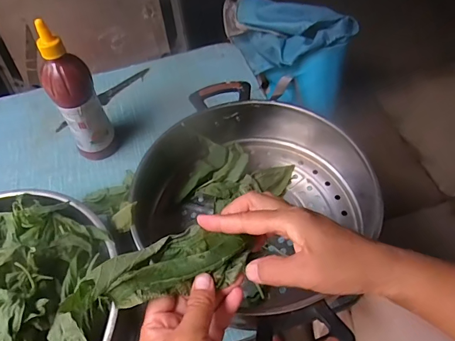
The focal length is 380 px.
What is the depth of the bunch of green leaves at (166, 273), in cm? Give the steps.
Edges: (66, 298), (247, 257)
Physical span ≈ 16.4 cm
Span in pixels = √((247 - 66)² + (298 - 257)²) = 186 px
Depth = focal length × physical span / span in pixels = 380 × 16.4 / 186 = 33.5 cm
